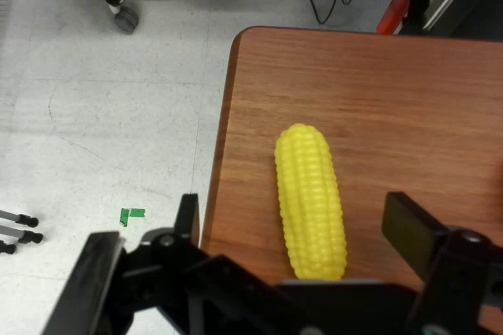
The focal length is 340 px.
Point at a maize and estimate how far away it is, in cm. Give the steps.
Location: (307, 184)
Edge pixels: (280, 207), (339, 198)
Apparent size = sqrt((339 - 280)^2 + (207 - 198)^2) = 60 px
Actual size: about 3.2 cm
Distance = focal length * actual size / apparent size = 340 * 3.2 / 60 = 18.1 cm
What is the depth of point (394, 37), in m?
0.223
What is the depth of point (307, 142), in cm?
18.7
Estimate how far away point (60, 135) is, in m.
1.029
